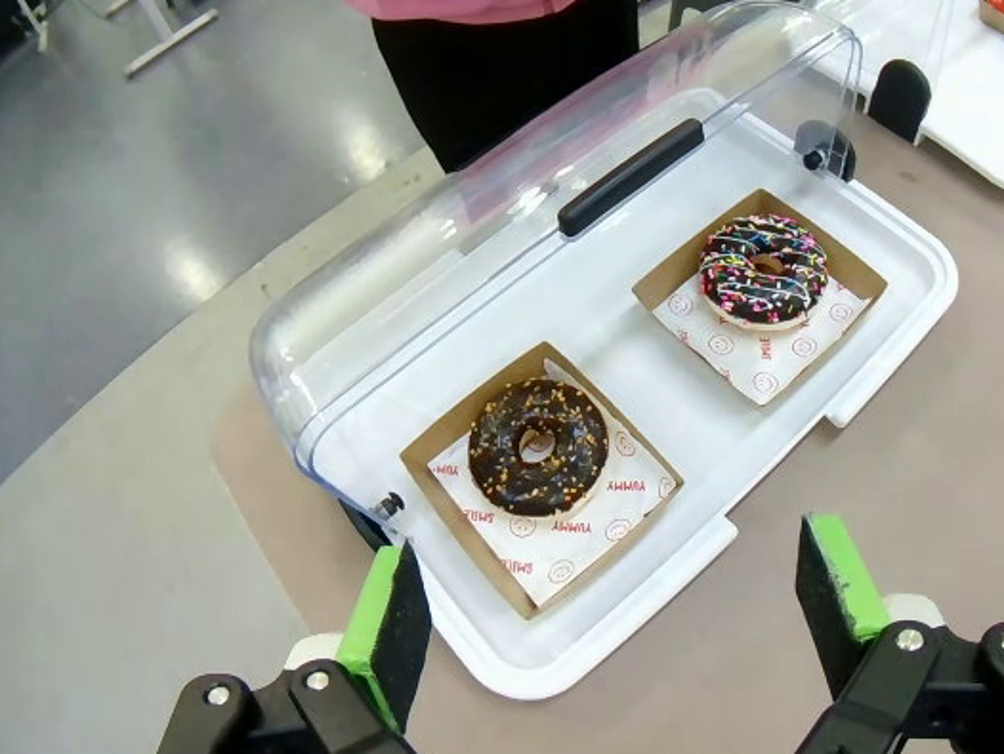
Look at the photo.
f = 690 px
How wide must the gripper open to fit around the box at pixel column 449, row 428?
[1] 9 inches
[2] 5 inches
2
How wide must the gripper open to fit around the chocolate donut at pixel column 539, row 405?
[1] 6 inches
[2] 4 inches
2
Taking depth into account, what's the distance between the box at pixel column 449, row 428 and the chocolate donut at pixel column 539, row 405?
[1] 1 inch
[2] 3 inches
2
